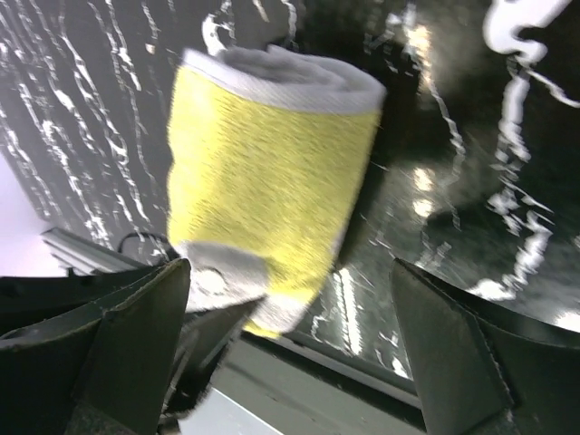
What would the towel measure tip to tip? Answer: 4.3 inches.
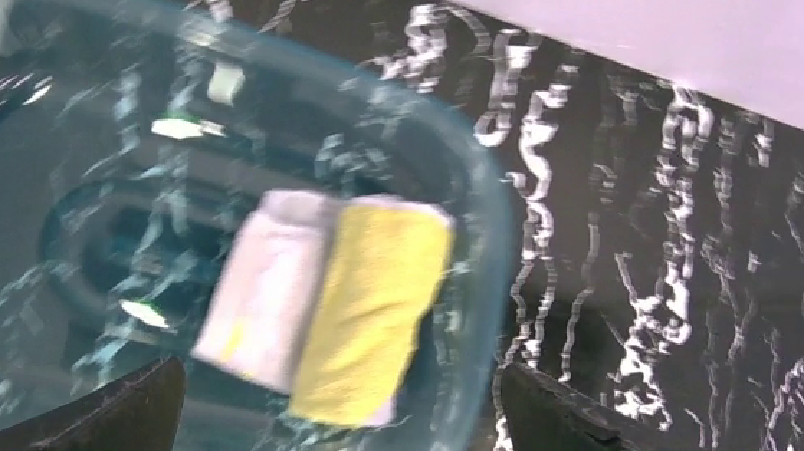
What would the yellow towel measure tip to tip? Answer: 5.3 inches.
